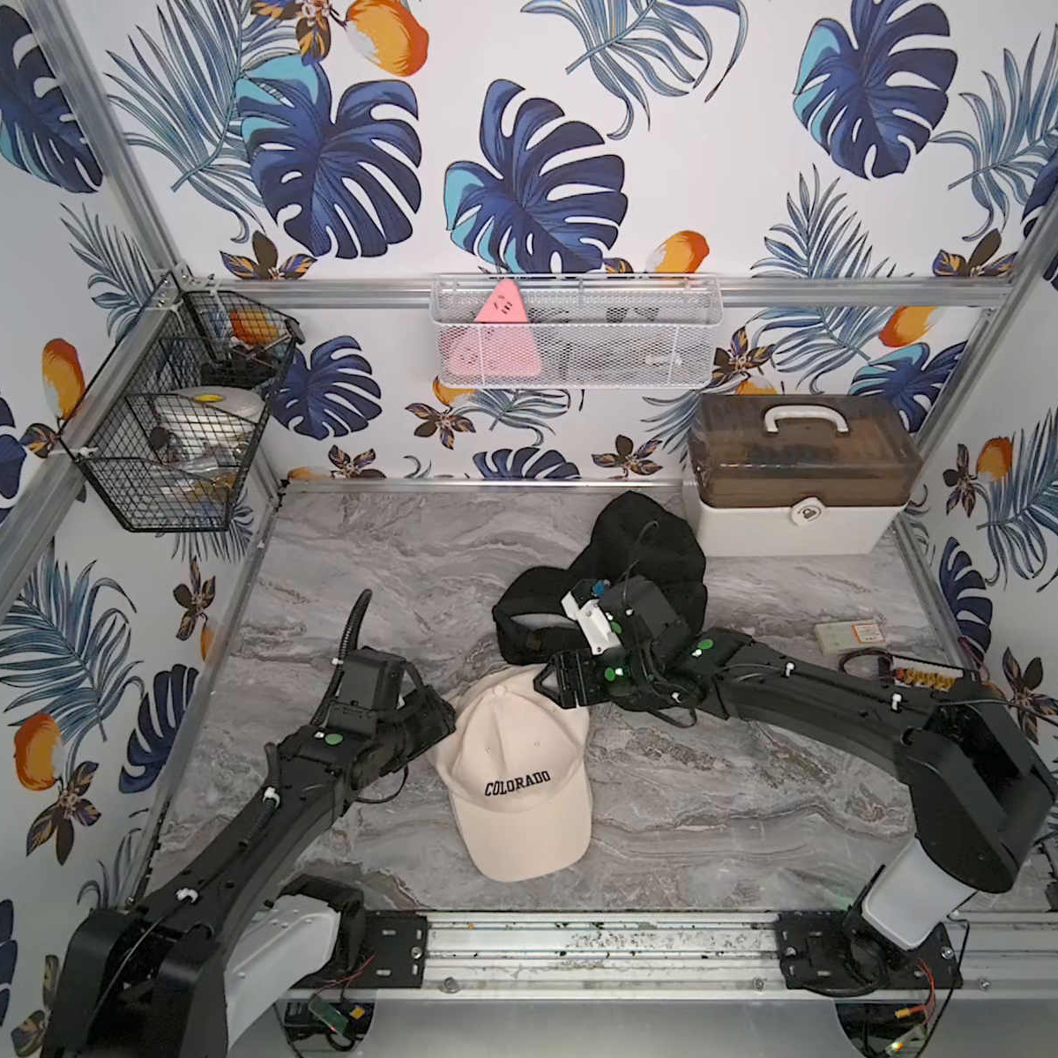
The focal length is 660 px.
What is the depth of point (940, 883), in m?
0.538
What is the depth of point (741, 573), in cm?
111.8
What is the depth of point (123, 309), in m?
0.849
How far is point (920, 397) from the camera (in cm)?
112.0
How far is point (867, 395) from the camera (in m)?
1.112
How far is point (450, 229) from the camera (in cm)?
89.7
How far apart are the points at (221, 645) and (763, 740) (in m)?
0.854
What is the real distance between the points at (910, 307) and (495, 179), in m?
0.638
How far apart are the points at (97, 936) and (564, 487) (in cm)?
98.8
